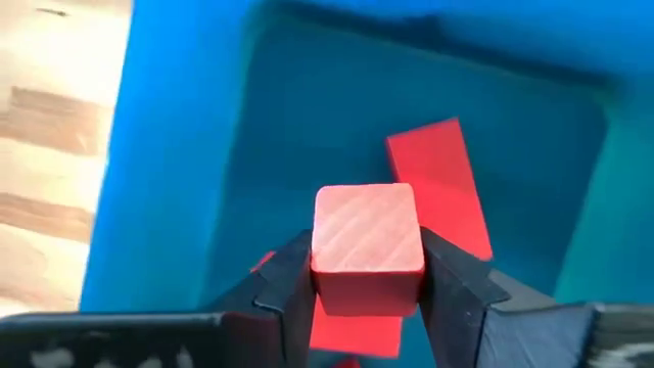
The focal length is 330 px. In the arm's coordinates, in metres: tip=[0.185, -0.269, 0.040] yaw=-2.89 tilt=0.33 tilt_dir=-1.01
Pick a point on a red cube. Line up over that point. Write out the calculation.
Red cube: pixel (367, 246)
Where the gripper would land: (365, 240)
Offset right in the image: about 0.000 m
Offset up in the image: about 0.003 m
Image right, in the arm's axes = (cos(yaw), sin(yaw)) = (cos(-2.89), sin(-2.89)) = (-0.969, -0.249)
Image up, in the arm's axes = (-sin(yaw), cos(yaw)) = (0.249, -0.969)
Move = offset right * image right + offset up * image up = 0.000 * (-0.969, -0.249) + 0.003 * (0.249, -0.969) = (0.001, -0.003) m
New position = tip + move = (0.185, -0.269) + (0.001, -0.003) = (0.186, -0.272) m
Length of the move = sqrt(0.001^2 + (-0.003)^2) = 0.003 m
Lined up before the move (within 0.02 m)? 0.003 < 0.02, so yes
